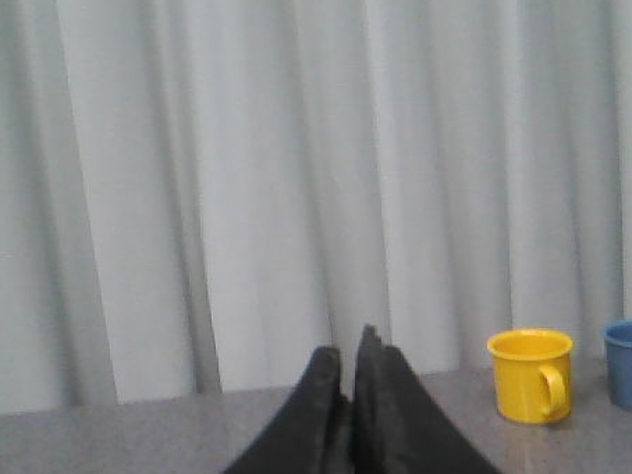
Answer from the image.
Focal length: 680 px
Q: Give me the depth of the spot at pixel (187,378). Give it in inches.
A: 31
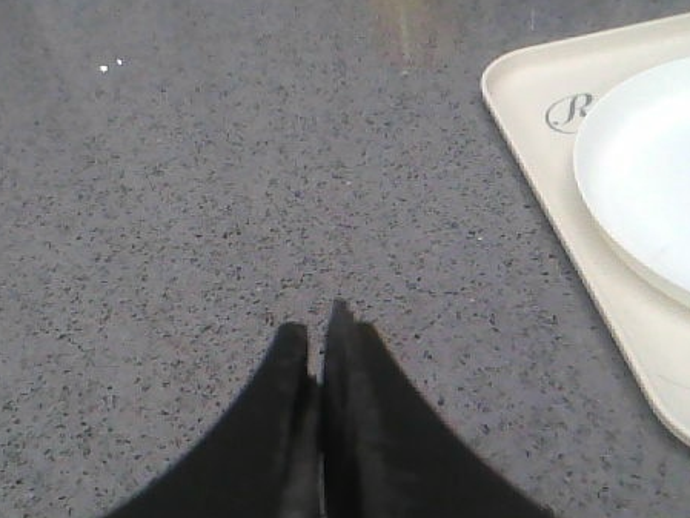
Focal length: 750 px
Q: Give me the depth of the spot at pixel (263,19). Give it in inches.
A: 21
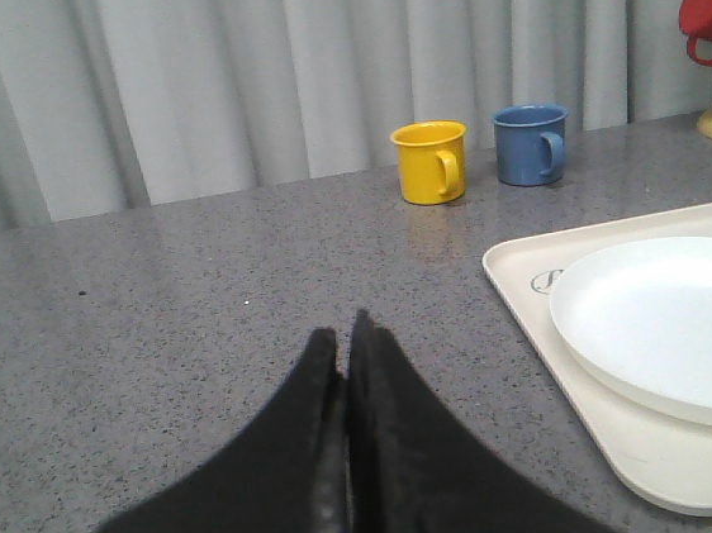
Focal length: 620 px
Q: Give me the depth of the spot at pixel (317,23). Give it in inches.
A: 27
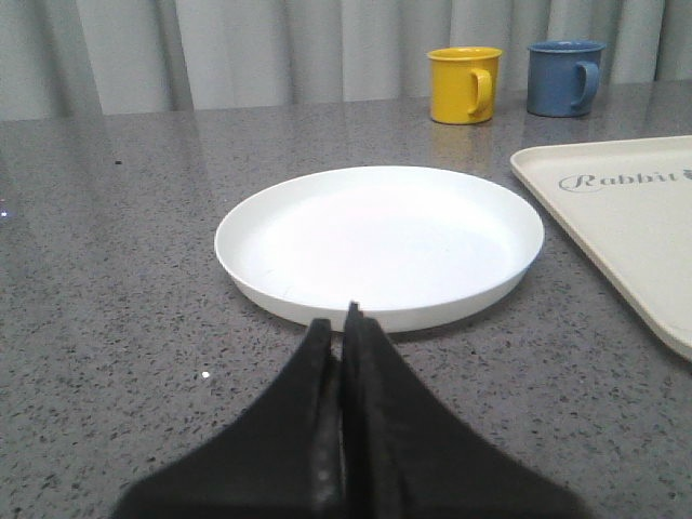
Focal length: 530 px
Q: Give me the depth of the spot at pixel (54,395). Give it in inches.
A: 9
